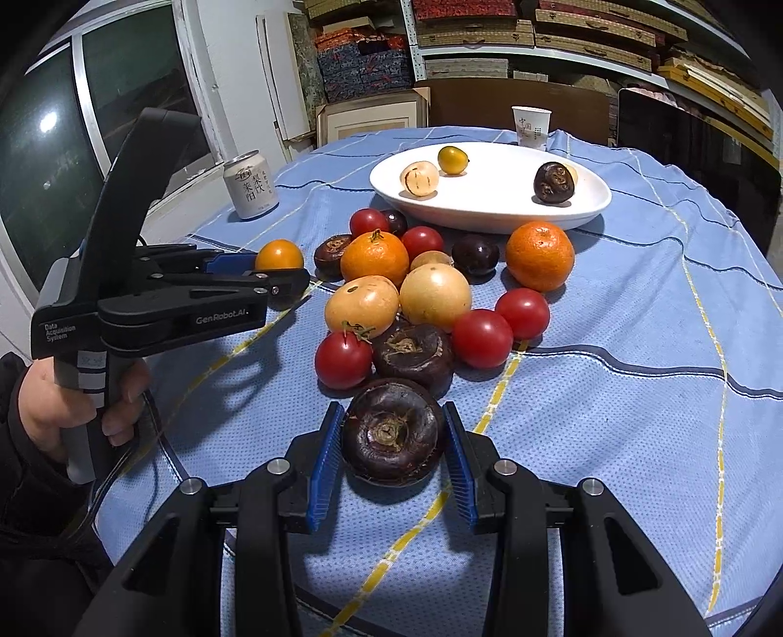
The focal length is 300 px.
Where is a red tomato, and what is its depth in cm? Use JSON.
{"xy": [482, 339], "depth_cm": 13.9}
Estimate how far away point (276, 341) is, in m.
0.19
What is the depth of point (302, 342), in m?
0.19
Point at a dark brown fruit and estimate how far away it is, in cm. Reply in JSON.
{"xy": [553, 184], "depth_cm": 24.0}
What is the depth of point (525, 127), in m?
0.40
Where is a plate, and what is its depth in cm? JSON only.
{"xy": [493, 197], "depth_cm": 28.2}
